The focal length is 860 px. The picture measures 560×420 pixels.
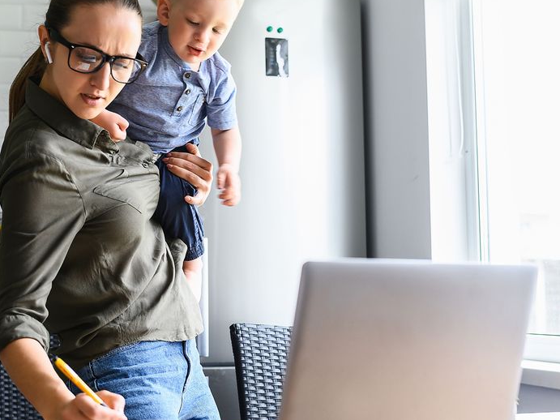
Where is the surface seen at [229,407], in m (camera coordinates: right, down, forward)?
(-0.16, 0.63, 2.74)

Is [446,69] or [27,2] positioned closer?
[446,69]

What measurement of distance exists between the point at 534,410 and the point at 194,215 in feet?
3.91

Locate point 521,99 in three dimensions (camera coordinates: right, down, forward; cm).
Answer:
(69, -32, 255)

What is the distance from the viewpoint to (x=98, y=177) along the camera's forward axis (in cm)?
124

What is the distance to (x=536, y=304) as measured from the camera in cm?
242

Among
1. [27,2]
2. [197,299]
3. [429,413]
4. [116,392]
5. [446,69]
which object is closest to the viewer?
[429,413]

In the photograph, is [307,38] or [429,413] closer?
[429,413]

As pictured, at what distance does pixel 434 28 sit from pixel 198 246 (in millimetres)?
1491

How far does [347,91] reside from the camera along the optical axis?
3082 millimetres

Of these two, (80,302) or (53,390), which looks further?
(80,302)

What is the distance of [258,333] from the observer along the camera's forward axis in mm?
1762

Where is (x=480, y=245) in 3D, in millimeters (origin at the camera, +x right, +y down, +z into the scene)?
(602, 107, 2658)

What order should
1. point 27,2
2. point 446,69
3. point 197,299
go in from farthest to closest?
point 27,2, point 446,69, point 197,299

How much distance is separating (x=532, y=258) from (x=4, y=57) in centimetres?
215

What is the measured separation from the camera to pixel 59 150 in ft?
3.92

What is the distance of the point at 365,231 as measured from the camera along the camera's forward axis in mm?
3061

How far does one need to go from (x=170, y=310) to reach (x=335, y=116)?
1822 millimetres

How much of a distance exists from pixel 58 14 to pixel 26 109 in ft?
0.49

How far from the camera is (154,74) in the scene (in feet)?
5.29

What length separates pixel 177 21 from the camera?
1619 millimetres

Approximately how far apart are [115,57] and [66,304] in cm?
37

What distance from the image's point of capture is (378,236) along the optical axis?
9.95 feet
